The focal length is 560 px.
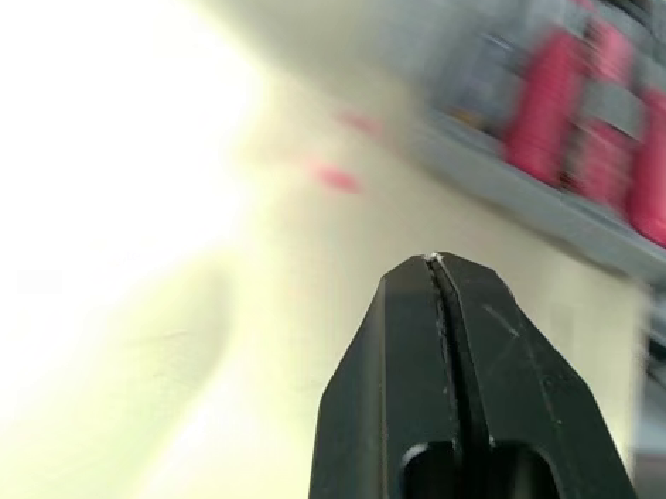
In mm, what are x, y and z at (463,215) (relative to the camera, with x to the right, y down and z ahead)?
(45, -12, 189)

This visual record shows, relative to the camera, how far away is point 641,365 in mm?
187

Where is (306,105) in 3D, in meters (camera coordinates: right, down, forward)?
(-0.009, -0.049, 0.189)

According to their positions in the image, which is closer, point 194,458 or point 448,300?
point 448,300

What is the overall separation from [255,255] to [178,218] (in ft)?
0.076

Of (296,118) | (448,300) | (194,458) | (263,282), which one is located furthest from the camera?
(296,118)

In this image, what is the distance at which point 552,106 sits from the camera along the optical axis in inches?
8.13

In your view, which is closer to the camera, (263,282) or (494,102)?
(263,282)

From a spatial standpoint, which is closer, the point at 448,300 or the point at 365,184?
the point at 448,300

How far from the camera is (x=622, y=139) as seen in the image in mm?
213

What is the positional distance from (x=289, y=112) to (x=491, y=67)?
0.288 feet

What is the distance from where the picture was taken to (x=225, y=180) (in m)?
0.167

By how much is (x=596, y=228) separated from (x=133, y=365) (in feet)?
0.483

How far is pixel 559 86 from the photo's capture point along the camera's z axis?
8.45 inches

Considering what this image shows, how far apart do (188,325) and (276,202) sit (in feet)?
0.151

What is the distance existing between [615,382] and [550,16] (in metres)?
0.168

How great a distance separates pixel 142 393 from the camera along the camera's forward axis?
0.434 ft

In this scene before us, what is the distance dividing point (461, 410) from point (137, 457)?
3.57 inches

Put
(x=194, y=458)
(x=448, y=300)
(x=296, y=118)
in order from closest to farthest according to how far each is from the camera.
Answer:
(x=448, y=300) → (x=194, y=458) → (x=296, y=118)

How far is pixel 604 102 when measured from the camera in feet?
0.721

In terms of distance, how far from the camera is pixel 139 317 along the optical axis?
0.140 m

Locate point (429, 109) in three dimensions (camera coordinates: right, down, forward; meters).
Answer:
(0.033, -0.047, 0.184)

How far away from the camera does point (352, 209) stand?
0.176 meters
